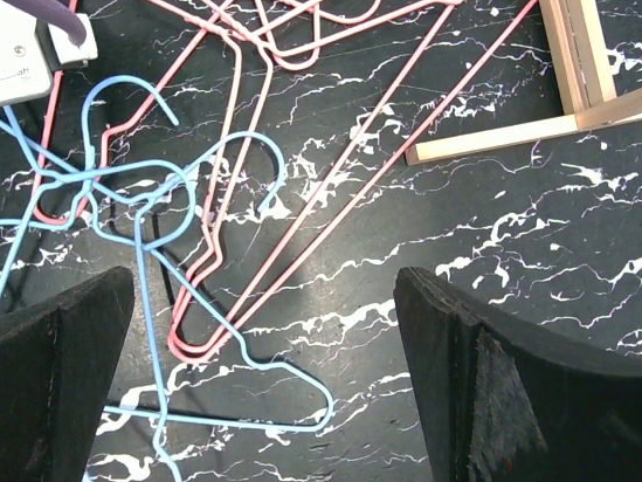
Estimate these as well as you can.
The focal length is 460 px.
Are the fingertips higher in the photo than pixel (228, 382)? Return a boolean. true
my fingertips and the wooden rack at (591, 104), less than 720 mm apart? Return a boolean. true
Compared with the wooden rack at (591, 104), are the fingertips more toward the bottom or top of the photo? bottom
